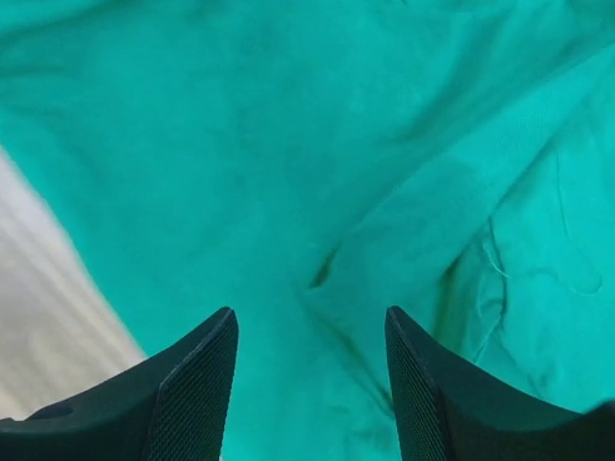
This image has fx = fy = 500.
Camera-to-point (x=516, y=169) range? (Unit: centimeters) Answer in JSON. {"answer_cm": 18.9}
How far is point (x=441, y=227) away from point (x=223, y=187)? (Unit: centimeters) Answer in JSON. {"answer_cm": 8.9}
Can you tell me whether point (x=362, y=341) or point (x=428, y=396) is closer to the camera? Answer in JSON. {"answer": "point (x=428, y=396)"}
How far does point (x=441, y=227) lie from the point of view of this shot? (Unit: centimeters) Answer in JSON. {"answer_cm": 19.7}
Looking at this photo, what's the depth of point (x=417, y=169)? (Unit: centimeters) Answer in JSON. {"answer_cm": 19.5}
